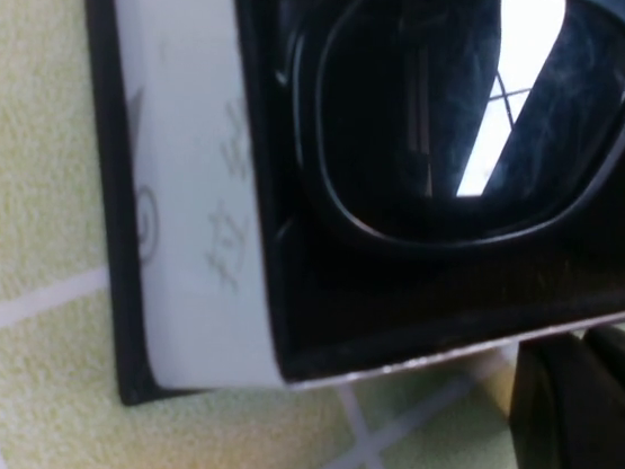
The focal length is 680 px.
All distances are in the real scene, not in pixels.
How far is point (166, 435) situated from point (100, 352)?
0.050ft

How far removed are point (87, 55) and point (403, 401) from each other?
0.247 ft

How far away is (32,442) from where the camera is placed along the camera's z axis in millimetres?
89

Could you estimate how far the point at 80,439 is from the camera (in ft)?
0.302

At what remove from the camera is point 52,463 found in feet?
0.295

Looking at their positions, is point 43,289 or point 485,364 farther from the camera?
point 485,364

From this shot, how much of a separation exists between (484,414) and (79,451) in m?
0.070

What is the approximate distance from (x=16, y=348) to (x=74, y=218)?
0.019 m

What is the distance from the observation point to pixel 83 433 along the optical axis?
9.2cm

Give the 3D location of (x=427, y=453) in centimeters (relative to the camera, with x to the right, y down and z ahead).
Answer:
(2.0, 3.7, 11.6)

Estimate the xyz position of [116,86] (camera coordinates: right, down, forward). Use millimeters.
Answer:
(-27, -20, 94)

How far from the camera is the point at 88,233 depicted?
97 mm

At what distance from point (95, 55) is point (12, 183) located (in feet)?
0.071

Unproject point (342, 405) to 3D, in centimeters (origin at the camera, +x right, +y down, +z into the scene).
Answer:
(0.5, 2.8, 11.1)

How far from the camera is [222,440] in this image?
0.101 m

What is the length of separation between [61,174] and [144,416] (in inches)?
1.42

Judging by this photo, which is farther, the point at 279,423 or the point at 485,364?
the point at 485,364

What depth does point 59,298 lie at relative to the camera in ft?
0.307

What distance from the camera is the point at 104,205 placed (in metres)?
0.098

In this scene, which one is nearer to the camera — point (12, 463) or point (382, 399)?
point (12, 463)

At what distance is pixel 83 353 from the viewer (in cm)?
9.4
